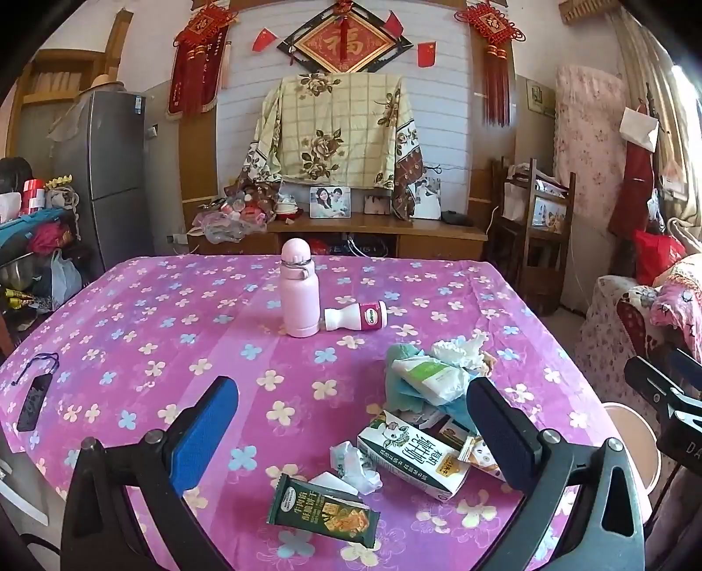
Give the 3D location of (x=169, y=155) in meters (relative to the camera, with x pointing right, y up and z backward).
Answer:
(-1.388, 1.120, -1.488)

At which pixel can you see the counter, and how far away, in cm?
(132,316), 50.6 cm

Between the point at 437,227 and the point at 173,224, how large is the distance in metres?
1.960

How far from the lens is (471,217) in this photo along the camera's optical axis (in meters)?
1.694

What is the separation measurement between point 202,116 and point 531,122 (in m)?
2.394

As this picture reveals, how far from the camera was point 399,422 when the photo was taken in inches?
10.69

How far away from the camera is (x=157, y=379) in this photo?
349mm

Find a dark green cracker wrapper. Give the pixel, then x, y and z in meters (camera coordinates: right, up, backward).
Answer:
(325,512), at (-0.021, -0.174, -0.172)

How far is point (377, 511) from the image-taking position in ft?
0.687

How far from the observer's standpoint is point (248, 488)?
223mm

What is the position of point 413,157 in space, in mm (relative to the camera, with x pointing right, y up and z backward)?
(367, 842, -1390)

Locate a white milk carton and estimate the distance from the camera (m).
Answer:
(413, 457), 0.231 m

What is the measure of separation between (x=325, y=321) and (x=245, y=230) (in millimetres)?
1179

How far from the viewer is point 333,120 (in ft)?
4.412

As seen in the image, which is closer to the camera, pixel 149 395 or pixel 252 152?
pixel 149 395

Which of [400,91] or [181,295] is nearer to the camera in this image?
[181,295]

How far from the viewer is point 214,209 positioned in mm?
1438

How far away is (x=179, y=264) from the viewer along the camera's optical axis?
81.8 centimetres

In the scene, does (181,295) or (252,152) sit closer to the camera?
(181,295)

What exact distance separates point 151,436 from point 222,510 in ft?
0.751

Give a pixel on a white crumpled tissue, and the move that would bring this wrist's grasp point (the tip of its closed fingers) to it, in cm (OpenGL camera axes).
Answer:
(353, 466), offset (0.3, -11.9, -8.9)

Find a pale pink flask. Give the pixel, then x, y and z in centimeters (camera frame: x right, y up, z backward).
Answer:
(299, 290), at (-8.3, 1.8, -43.1)
